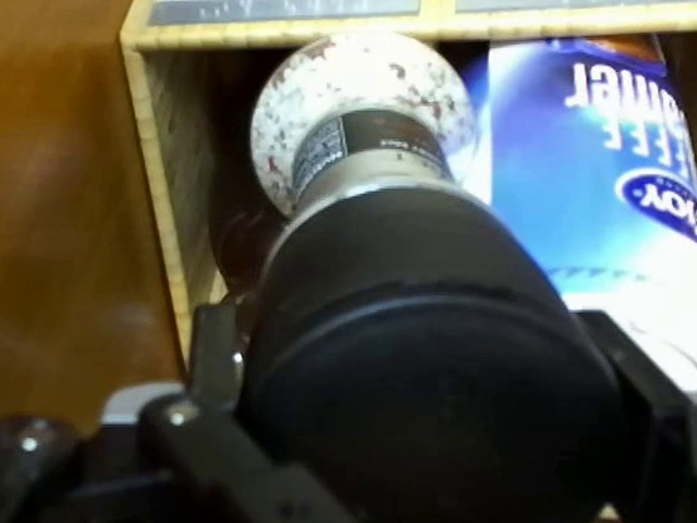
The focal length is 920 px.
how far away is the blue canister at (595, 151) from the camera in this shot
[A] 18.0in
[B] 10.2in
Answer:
B
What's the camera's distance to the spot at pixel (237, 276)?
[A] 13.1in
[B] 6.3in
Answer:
A
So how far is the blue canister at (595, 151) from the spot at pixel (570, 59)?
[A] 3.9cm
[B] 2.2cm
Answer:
A
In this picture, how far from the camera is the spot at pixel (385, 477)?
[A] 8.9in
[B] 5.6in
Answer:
B
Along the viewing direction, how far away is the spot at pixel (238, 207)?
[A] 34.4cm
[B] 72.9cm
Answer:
A
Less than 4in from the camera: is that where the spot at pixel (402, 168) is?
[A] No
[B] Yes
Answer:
A
